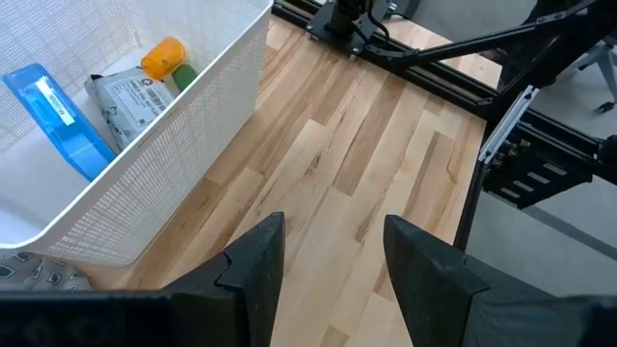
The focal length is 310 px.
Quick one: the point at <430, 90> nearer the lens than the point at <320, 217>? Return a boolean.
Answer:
False
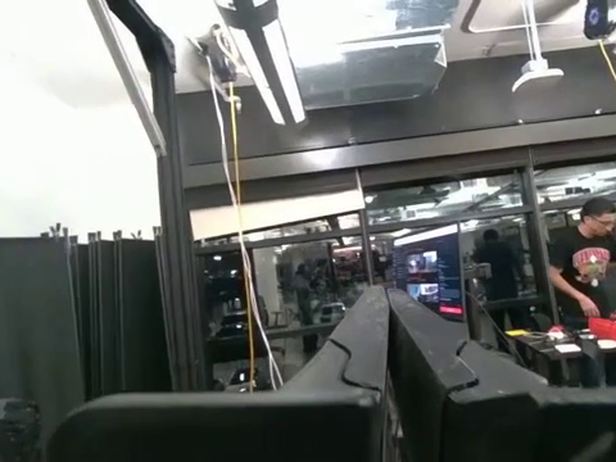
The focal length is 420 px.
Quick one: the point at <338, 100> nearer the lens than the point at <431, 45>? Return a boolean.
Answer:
False
